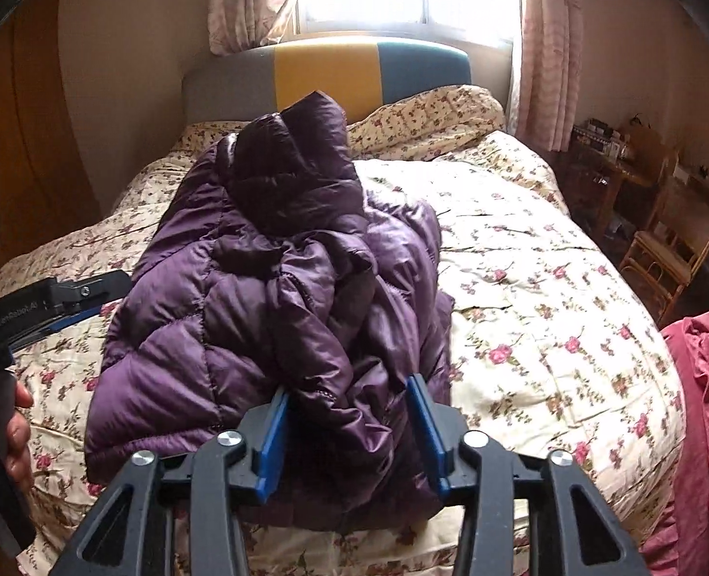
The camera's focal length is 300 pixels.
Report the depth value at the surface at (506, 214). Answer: 0.458 m
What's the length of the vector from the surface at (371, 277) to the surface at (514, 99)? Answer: 1.399 m
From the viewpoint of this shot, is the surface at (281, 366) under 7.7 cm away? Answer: nope
